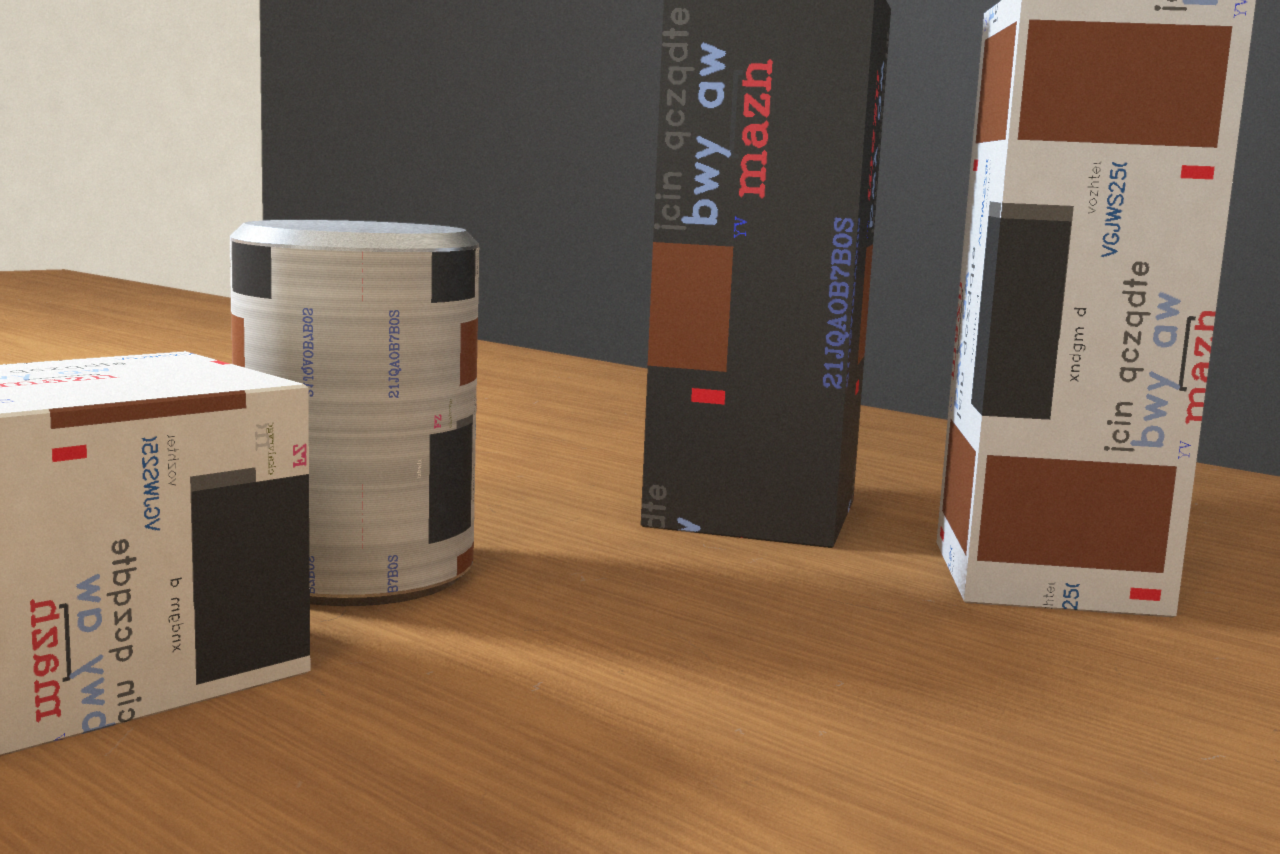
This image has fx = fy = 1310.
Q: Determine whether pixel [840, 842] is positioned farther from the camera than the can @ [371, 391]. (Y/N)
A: N
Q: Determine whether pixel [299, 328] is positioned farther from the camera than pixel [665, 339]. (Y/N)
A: N
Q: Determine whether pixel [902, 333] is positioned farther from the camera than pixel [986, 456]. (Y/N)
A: Y
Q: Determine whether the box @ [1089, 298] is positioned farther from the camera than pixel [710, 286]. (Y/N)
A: N
